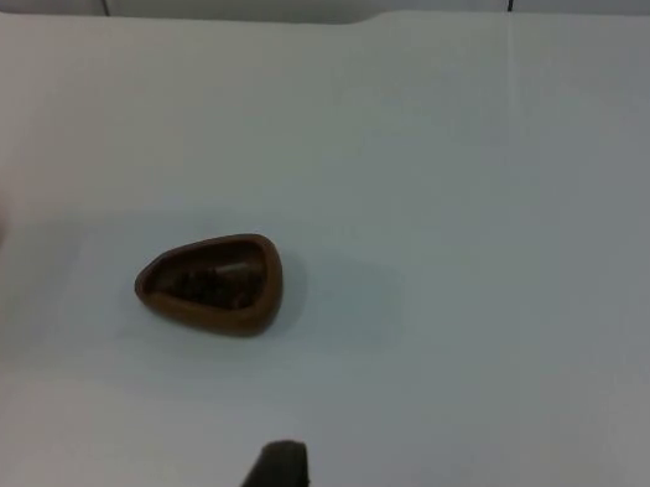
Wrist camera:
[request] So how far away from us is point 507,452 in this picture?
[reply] 41.3 centimeters.
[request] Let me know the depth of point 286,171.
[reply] 59.0 centimeters.
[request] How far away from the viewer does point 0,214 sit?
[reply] 57.0 centimeters.
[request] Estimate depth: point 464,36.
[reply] 70.7 centimeters.
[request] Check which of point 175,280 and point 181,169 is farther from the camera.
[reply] Point 181,169.
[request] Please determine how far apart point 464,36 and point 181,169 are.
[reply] 29.6 centimeters.
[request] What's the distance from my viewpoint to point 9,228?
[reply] 55.9 centimeters.
